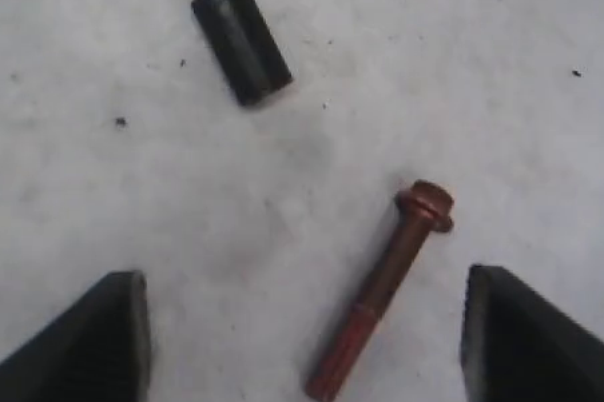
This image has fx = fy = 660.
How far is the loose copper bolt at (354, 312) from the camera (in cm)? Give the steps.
Real size ≈ 7.3 cm
Edge pixels: (305, 386), (440, 187)
Size in pixels = √((440 - 305)² + (386 - 187)²) = 240 px
Distance from the camera = focal length × real size / size in pixels = 660 × 7.3 / 240 = 20.1 cm
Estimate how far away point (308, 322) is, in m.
0.198
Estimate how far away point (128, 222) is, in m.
0.178
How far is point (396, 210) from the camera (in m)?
0.218
